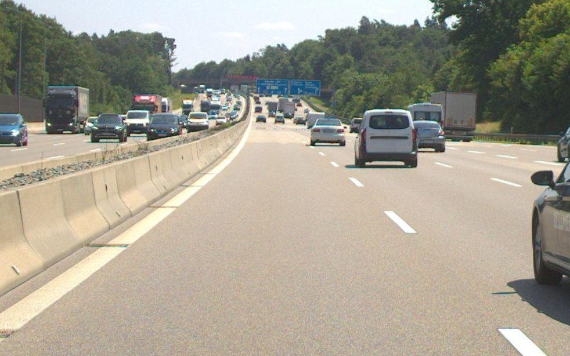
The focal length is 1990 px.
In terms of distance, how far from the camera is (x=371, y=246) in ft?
78.2

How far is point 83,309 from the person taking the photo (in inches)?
635

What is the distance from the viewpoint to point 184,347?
1335cm

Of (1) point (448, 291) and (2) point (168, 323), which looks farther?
(1) point (448, 291)

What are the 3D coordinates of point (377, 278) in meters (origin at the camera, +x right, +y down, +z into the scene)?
(0.89, 0.96, 19.09)

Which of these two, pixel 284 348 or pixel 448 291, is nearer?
pixel 284 348

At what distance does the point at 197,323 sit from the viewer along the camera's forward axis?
49.1 ft

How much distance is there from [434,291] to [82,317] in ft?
11.8

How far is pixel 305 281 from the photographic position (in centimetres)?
1882

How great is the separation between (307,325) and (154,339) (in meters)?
1.48

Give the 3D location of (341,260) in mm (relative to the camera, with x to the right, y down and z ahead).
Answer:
(606, 886, 21499)

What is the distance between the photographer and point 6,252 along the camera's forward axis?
17.6 m

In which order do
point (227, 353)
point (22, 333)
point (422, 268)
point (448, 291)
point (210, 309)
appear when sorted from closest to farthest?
point (227, 353)
point (22, 333)
point (210, 309)
point (448, 291)
point (422, 268)

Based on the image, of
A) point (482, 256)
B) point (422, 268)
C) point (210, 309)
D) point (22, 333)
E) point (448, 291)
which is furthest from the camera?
point (482, 256)

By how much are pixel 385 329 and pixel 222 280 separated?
459 centimetres

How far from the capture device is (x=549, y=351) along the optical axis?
13.0 metres

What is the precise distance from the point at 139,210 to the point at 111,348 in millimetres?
15375

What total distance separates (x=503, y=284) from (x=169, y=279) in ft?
10.4

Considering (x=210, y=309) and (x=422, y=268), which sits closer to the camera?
(x=210, y=309)

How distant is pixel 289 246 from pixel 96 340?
10.1 meters

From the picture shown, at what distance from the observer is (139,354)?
12.9m

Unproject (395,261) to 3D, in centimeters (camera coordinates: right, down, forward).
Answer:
(119, 89, 2136)

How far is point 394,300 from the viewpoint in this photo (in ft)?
55.2
